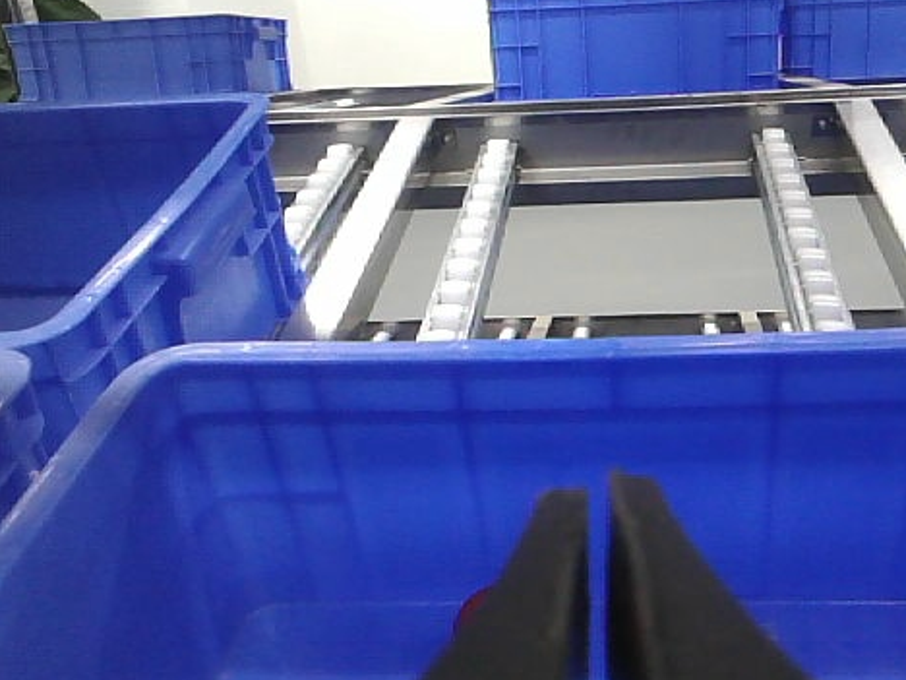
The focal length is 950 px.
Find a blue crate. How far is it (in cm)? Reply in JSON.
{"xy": [659, 35], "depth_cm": 140.2}
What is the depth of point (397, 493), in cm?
45.7
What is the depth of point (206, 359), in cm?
42.3
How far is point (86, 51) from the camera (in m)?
1.715
